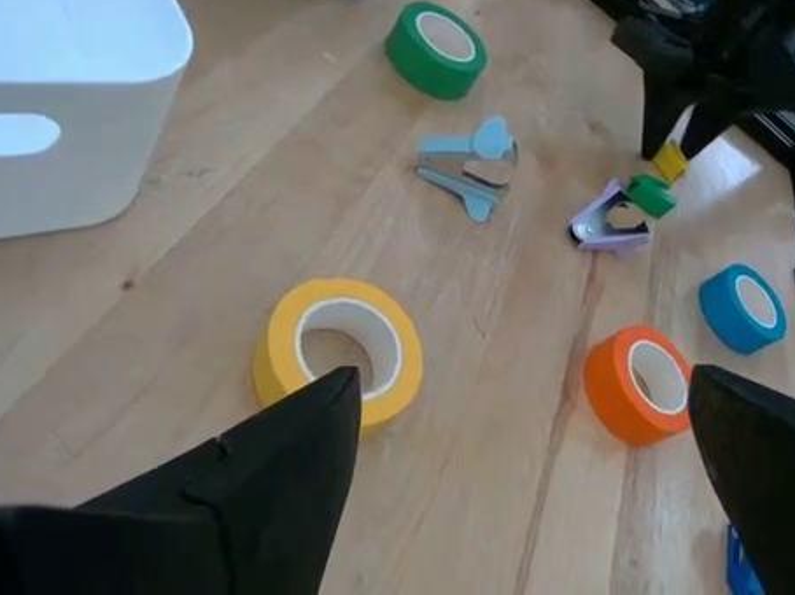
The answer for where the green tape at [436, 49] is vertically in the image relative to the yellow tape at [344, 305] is up.
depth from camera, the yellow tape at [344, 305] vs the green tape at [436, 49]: closer
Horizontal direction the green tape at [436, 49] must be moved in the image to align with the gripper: right.
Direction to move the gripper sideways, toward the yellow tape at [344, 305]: left.
